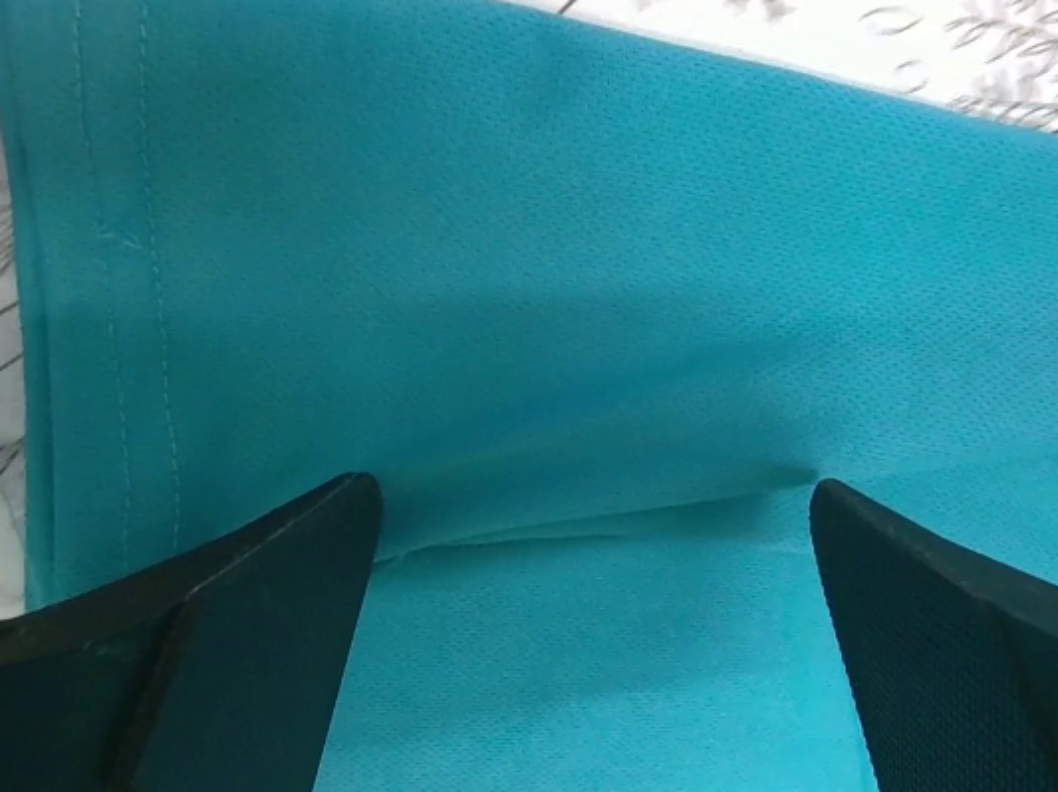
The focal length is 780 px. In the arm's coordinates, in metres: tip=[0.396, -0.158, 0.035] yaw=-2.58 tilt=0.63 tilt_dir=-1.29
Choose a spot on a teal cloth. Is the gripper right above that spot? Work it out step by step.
Teal cloth: at (600, 286)
Going straight down, the gripper lands at: (580, 478)
Gap right in the picture ≈ 0.003 m
Gap up in the picture ≈ 0.039 m
Picture right, in the arm's axes = (cos(yaw), sin(yaw)) = (cos(-2.58), sin(-2.58)) = (-0.846, -0.533)
Picture up, in the arm's axes = (-sin(yaw), cos(yaw)) = (0.533, -0.846)
Move = gap right × picture right + gap up × picture up = 0.003 × (-0.846, -0.533) + 0.039 × (0.533, -0.846) = (0.018, -0.035) m
Target = tip + move = (0.396, -0.158) + (0.018, -0.035) = (0.414, -0.193) m
Length of the move = √(0.018² + (-0.035)²) = 0.039 m
Lined up (within 0.02 m)? 0.039 ≥ 0.02, so no
